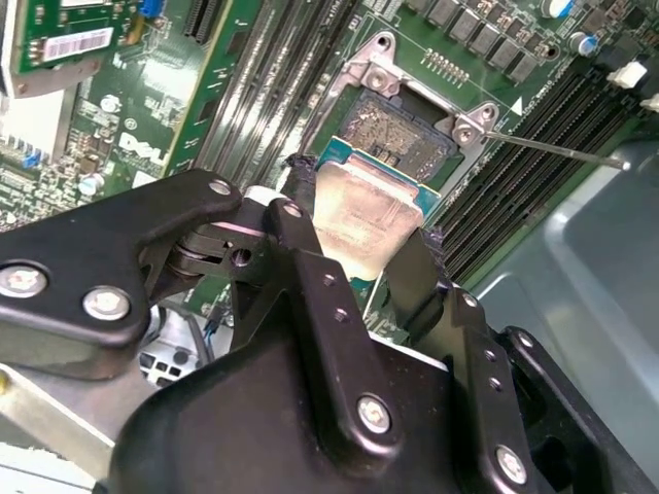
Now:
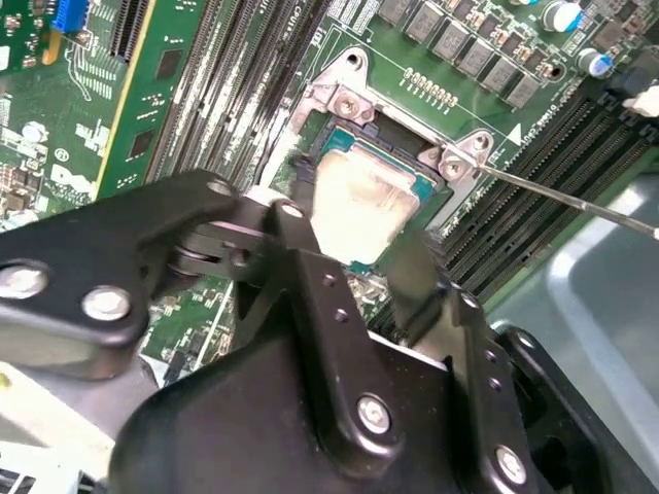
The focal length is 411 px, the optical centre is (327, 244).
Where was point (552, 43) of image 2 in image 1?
[548, 28]
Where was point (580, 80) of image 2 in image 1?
[571, 59]
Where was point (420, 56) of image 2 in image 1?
[438, 38]
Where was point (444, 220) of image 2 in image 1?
[456, 183]
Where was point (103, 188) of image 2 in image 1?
[176, 147]
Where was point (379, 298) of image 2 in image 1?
hidden
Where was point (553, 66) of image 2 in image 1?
[549, 47]
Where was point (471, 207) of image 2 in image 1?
[479, 170]
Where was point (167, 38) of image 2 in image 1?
[237, 21]
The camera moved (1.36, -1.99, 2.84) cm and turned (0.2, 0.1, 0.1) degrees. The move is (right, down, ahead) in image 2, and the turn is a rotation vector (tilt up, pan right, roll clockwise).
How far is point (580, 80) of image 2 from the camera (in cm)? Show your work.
In image 1: (571, 59)
Lens distortion: small
With the camera's turn undone = (571, 59) rotated by (-0.2, -0.1, -0.1) degrees = (569, 60)
Parallax in y = 60 - 80 = -20 px
Pixels from centre = 60 - 244 = -184 px
Depth = (focal length * move down - pixels from centre * move ahead) / parallax = (411 * (-1.99) - (-184) * 2.84) / (-20) = (-817.89 - (-522.56)) / (-20) = -295.33 / (-20) = 14.8 cm
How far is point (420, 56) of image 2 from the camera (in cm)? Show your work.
In image 1: (438, 38)
Lens distortion: small
With the camera's turn undone = (438, 38) rotated by (-0.2, -0.1, -0.1) degrees = (437, 40)
Parallax in x = 437 - 420 = 17 px
Pixels from centre = 437 - 327 = 110 px
Depth = (focal length * move right - pixels from centre * move ahead) / parallax = (411 * 1.36 - 110 * 2.84) / 17 = (558.96 - 312.4) / 17 = 246.56 / 17 = 14.5 cm
